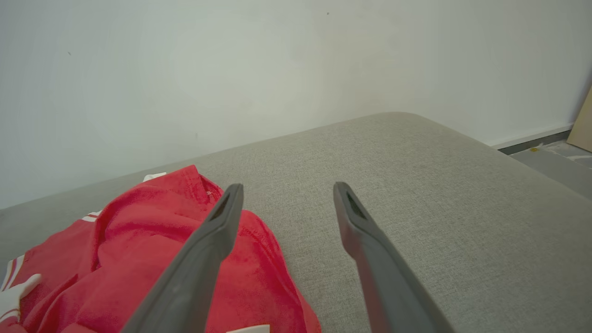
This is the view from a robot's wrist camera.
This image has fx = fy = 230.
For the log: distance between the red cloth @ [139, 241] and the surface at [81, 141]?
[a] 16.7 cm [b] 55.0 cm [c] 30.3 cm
[b]

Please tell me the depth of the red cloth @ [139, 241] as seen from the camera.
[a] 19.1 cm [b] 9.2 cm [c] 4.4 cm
[a]

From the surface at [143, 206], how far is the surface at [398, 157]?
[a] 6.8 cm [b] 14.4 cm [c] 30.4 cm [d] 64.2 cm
[c]

